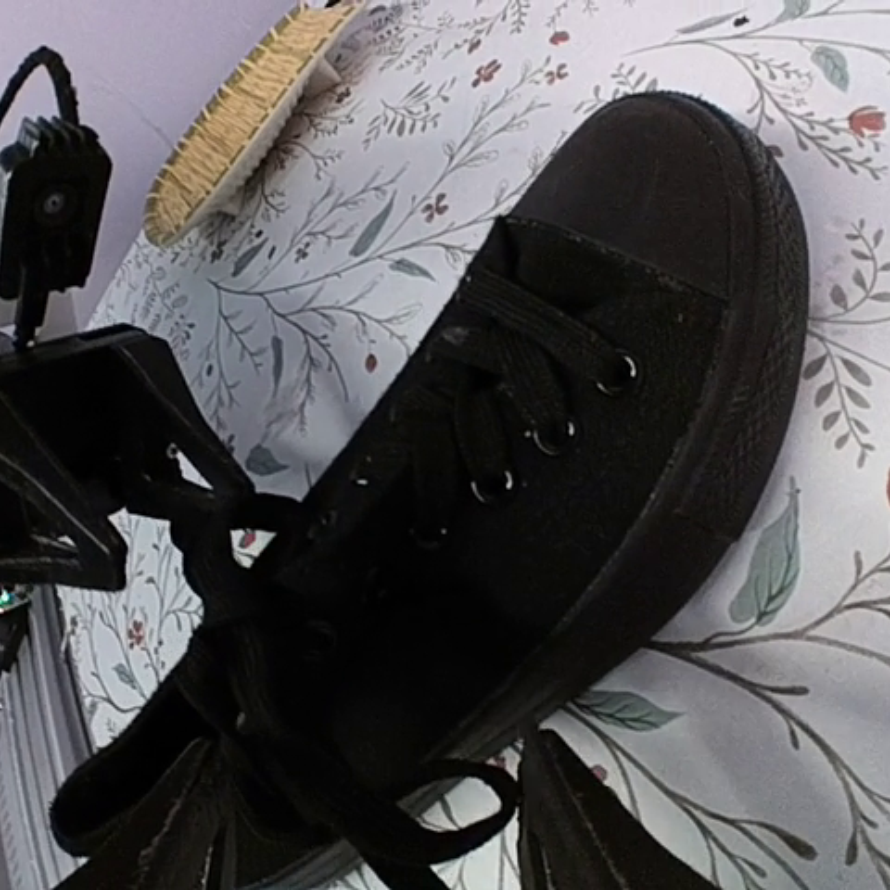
1. Which direction, left or right, would a camera pan that heads toward the floral cloth @ 777,737?
right
2. When the floral cloth @ 777,737 is dragged toward the photo's centre, which side of it leads, right or left?
left
